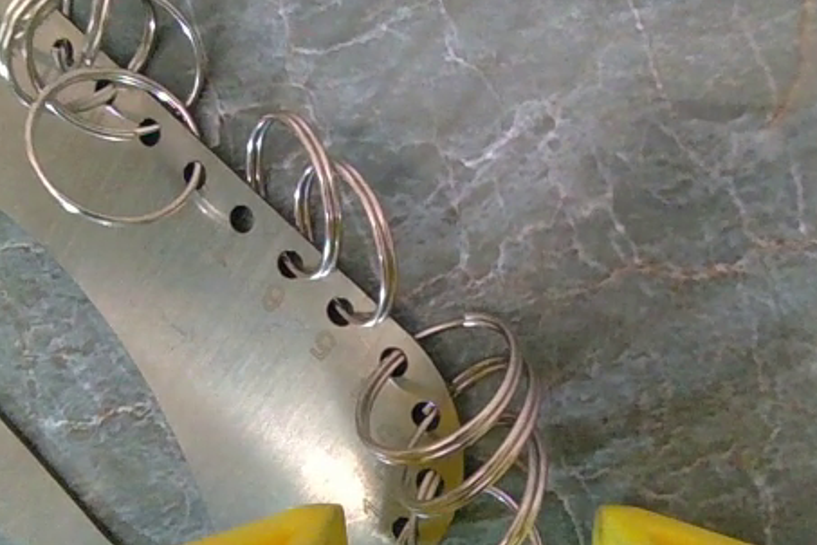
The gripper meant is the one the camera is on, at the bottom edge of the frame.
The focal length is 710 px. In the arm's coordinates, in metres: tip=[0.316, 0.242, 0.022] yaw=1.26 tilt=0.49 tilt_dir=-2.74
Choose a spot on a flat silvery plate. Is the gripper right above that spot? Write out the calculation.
Flat silvery plate: pixel (228, 332)
Spot straight below the gripper: (483, 522)
Offset right in the picture ≈ -0.040 m
Offset up in the picture ≈ 0.025 m
Picture right, in the arm's axes = (cos(yaw), sin(yaw)) = (cos(1.26), sin(1.26)) = (0.306, 0.952)
Picture up, in the arm's axes = (-sin(yaw), cos(yaw)) = (-0.952, 0.306)
Move = offset right × picture right + offset up × picture up = -0.040 × (0.306, 0.952) + 0.025 × (-0.952, 0.306) = (-0.036, -0.030) m
Goal = tip + move = (0.316, 0.242) + (-0.036, -0.030) = (0.280, 0.212) m
Length of the move = √((-0.036)² + (-0.030)²) = 0.047 m
Lined up (within 0.02 m)? 0.047 ≥ 0.02, so no
